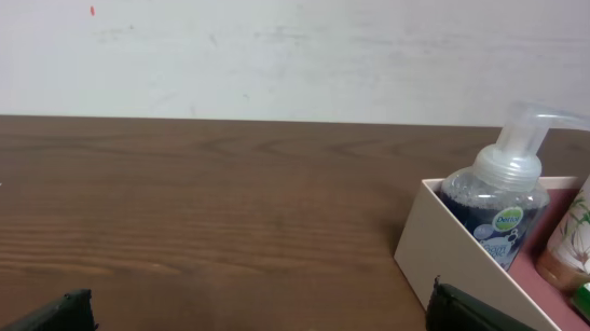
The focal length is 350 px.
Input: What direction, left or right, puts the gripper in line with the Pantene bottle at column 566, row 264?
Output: Aligning the TCP with the Pantene bottle at column 566, row 264 requires a shift to the right.
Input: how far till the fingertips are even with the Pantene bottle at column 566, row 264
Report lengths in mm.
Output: The along-axis distance from the fingertips to the Pantene bottle at column 566, row 264 works out to 171 mm.
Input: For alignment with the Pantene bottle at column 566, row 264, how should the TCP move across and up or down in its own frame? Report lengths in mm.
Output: To center the Pantene bottle at column 566, row 264 on the tool axis, the gripper moves 275 mm right and 128 mm down.
